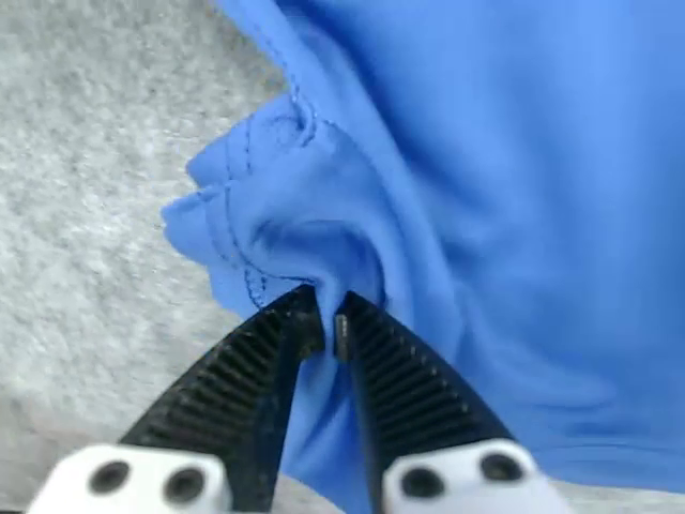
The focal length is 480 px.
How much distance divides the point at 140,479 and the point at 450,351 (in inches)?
4.34

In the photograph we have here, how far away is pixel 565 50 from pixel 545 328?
85mm

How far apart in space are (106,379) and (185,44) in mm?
142

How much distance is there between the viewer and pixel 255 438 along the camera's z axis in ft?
0.287

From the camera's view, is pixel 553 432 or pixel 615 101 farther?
pixel 553 432

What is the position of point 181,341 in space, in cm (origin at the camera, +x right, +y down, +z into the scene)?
(-6.0, 3.5, 18.8)

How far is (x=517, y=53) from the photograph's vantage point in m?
0.124

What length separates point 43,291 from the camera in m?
0.183

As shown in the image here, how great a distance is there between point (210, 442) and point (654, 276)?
13.6 centimetres

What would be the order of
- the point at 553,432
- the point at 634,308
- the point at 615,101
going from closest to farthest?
the point at 615,101
the point at 634,308
the point at 553,432

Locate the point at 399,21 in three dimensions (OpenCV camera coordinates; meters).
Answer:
(0.016, -0.057, 0.122)

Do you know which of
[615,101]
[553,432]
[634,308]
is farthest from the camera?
[553,432]

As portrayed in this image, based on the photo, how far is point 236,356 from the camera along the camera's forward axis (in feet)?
0.337

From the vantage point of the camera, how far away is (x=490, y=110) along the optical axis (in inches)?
5.15

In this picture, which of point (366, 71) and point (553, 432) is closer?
point (366, 71)

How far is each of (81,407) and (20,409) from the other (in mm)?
31

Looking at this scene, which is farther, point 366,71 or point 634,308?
point 634,308

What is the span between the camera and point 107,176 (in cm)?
15.5

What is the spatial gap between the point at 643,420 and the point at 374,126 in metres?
0.142

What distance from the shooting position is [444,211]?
145mm

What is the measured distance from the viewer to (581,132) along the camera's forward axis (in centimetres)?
13.1

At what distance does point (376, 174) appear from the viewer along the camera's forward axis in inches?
5.38

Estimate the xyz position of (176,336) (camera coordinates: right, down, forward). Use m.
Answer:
(-0.062, 0.033, 0.187)
